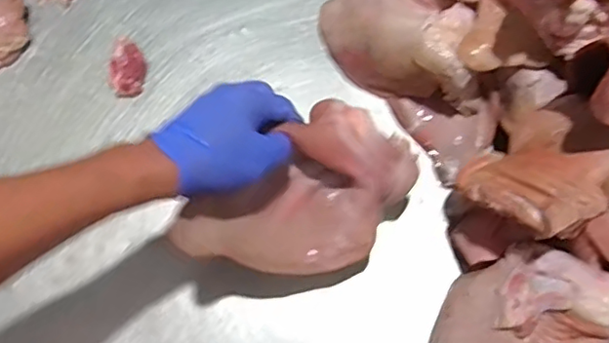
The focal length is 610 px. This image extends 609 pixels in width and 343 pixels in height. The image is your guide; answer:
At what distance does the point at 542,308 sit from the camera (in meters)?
0.486

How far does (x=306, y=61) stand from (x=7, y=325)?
40.3 centimetres

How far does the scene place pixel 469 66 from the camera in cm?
57.6

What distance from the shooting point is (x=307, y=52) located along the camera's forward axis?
670mm

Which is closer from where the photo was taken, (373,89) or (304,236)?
(304,236)

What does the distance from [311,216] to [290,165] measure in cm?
5.1

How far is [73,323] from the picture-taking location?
1.939 ft

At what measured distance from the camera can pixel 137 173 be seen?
1.338ft

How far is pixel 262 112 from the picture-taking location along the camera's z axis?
0.476 m

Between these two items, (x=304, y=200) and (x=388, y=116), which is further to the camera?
(x=388, y=116)

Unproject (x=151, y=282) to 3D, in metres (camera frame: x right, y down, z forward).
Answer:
(-0.149, 0.108, 0.596)

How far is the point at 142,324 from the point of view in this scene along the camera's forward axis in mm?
581

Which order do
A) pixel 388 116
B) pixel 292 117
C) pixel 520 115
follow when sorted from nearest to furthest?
1. pixel 292 117
2. pixel 520 115
3. pixel 388 116

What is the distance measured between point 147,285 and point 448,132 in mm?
338

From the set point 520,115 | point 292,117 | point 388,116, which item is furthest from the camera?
point 388,116

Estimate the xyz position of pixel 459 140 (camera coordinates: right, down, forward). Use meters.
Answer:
(0.156, -0.031, 0.616)

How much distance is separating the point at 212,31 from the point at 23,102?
8.54 inches

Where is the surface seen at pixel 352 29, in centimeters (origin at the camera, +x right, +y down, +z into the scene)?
(4.9, -14.5, 62.5)

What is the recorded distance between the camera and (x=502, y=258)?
53.0cm

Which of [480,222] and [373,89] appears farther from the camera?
[373,89]

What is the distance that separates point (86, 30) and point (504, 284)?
20.09 inches

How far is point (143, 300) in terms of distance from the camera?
590 mm

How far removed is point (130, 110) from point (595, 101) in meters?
0.451
